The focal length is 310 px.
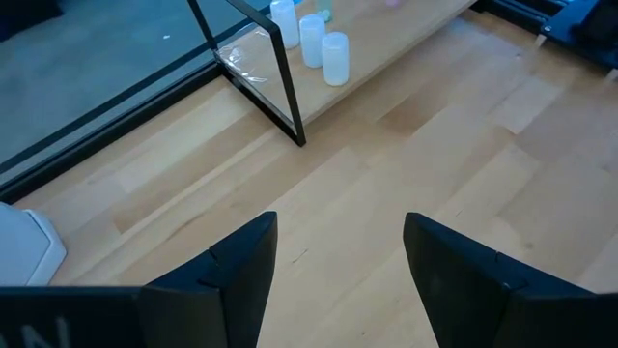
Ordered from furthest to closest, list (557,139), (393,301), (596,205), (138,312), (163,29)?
(163,29), (557,139), (596,205), (393,301), (138,312)

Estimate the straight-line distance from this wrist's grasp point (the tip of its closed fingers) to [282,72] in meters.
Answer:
0.239

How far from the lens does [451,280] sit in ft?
0.248

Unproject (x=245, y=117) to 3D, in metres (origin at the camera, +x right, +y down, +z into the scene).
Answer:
(-0.097, -0.087, 0.460)

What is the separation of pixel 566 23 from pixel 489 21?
0.344 feet

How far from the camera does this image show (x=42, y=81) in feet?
6.089

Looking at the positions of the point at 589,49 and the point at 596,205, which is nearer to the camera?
the point at 596,205

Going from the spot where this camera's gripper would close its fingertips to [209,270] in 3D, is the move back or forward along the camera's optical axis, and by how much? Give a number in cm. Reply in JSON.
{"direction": "back", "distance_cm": 4.3}

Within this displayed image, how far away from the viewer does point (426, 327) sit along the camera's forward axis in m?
0.306

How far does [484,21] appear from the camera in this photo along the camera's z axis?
20.36 inches

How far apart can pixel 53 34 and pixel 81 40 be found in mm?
249

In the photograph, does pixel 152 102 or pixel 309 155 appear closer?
pixel 309 155

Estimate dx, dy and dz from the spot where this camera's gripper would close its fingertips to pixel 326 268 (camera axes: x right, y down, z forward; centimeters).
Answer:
(0.6, 8.1, 23.4)

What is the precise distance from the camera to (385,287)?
0.327 metres

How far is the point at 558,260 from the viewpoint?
32.5 cm

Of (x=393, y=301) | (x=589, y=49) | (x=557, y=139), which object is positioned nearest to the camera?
(x=393, y=301)

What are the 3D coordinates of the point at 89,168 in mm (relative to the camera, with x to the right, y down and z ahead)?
(-317, -12, 441)

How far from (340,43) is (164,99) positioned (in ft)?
0.928

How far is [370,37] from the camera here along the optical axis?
1.486ft

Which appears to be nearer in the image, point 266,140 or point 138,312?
point 138,312

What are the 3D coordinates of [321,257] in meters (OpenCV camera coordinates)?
(0.010, 0.090, 0.350)

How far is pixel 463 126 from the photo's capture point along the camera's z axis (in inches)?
16.49

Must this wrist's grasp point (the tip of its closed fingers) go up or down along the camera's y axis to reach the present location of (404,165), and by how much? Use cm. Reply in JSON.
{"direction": "up", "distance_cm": 3.3}

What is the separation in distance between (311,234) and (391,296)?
109 mm

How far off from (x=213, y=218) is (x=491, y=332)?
360 mm

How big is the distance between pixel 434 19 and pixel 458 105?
0.139 meters

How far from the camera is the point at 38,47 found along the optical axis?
203.5 centimetres
